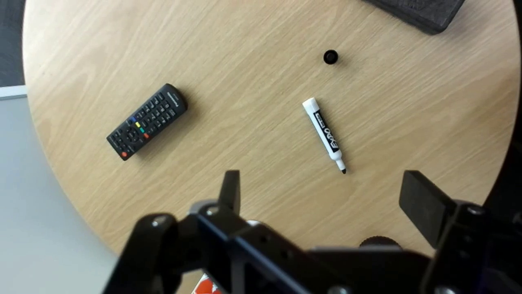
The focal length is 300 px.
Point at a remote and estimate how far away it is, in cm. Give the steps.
Position in the image: (147, 122)
Edges: (137, 109), (158, 133)
Size in pixels = √((158 − 137)² + (133 − 109)²) = 32 px
Actual size ≈ 5.0 cm
Distance = focal length × actual size / size in pixels = 300 × 5.0 / 32 = 46.9 cm
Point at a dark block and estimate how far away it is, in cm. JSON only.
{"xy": [419, 12], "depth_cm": 34.0}
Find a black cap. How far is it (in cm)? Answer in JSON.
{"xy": [330, 57], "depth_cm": 37.7}
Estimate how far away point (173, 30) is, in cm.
44.9
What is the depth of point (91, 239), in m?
0.644
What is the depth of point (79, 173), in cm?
57.2
